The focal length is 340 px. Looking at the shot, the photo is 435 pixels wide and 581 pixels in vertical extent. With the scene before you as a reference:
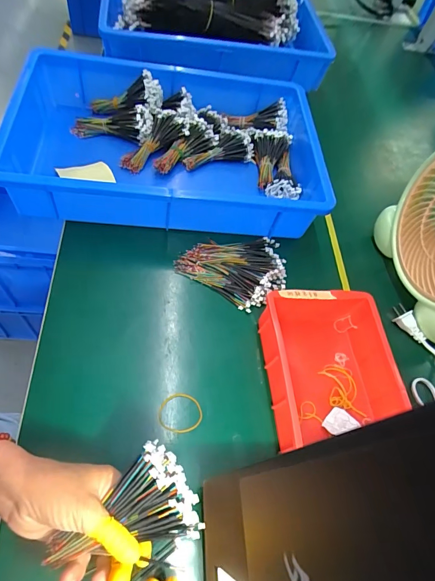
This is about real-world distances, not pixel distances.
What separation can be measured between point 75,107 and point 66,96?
1.9 cm

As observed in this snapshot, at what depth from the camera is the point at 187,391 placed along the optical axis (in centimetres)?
38.0

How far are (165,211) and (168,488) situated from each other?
0.336m

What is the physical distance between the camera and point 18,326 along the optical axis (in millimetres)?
1054

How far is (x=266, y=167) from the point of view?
0.599m

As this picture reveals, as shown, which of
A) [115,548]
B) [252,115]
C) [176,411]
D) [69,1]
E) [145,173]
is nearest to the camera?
[115,548]

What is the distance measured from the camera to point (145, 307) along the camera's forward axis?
0.426m

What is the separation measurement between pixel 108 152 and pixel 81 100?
12.3cm

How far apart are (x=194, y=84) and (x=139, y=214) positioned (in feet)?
0.948

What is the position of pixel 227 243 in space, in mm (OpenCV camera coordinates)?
(13, -66, 507)

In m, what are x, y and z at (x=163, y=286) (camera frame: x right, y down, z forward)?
(-0.073, -0.004, 0.448)

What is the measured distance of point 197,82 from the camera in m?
0.609

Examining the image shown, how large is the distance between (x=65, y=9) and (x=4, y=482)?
8.692 ft

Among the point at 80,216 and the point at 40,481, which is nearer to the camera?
the point at 40,481

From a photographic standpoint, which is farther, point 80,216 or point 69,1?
point 69,1

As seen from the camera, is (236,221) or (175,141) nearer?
(236,221)

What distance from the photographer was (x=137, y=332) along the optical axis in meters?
0.404

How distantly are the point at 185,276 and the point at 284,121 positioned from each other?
0.372 meters

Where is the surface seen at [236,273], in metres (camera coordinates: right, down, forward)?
(0.024, -0.022, 0.475)

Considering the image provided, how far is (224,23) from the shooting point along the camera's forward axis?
74.3 centimetres

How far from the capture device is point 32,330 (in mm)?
1074

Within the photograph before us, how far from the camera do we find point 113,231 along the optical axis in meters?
0.491

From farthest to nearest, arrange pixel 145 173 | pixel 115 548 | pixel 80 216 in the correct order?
pixel 145 173 > pixel 80 216 > pixel 115 548
